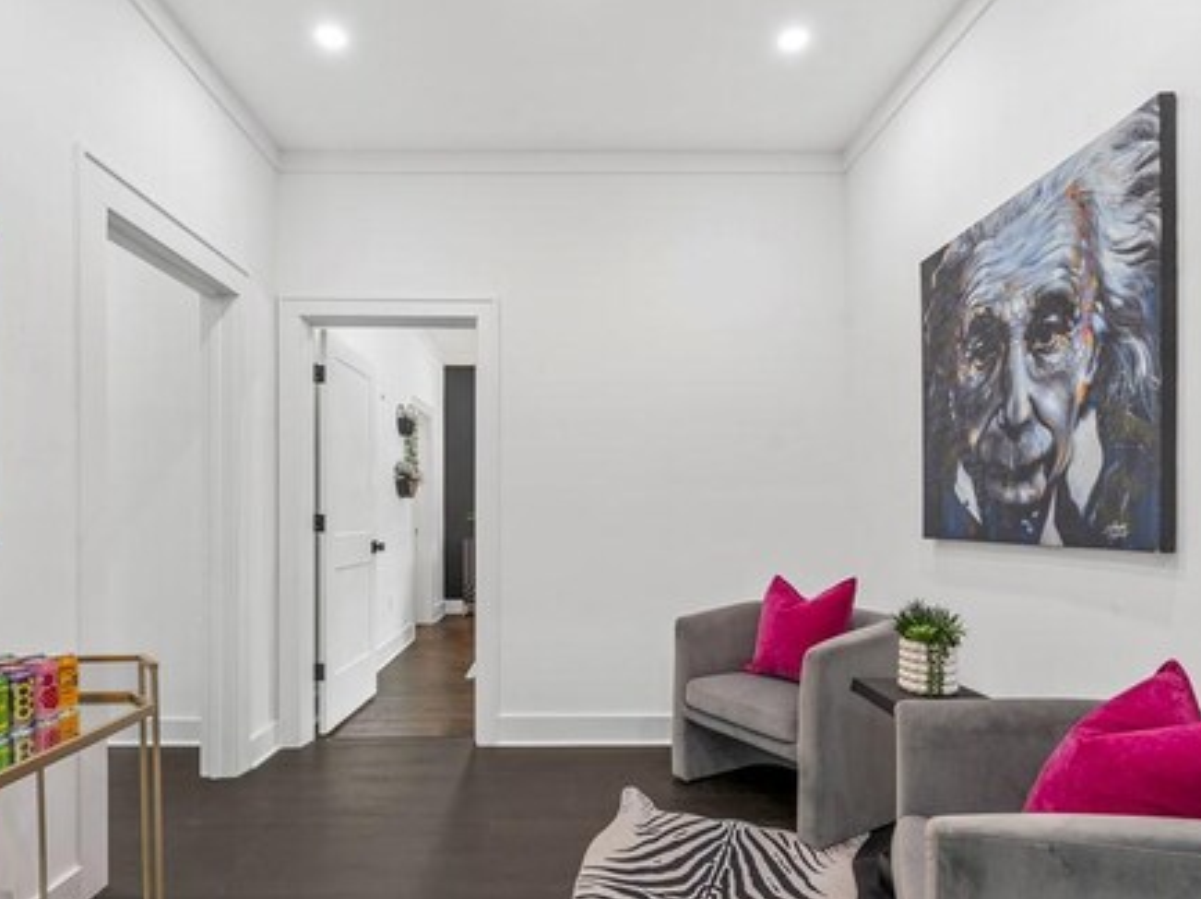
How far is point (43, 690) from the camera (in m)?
1.513
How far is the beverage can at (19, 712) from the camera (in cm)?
143.8
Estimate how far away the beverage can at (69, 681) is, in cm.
157.4
